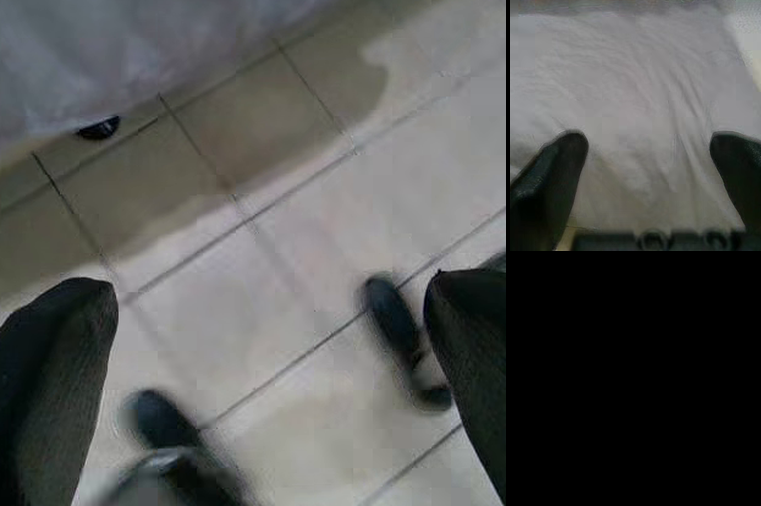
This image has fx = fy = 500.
In this image, the depth of the beige floor tiles at pixel (333, 180) is roughly 27.1 inches.
The distance from the camera to the surface at (388, 211) is 27.2 inches.
Between the surface at (17, 390) and the surface at (49, 160), the one that comes first in depth is the surface at (17, 390).
Looking through the camera, the surface at (17, 44) is about 12.5 inches away.
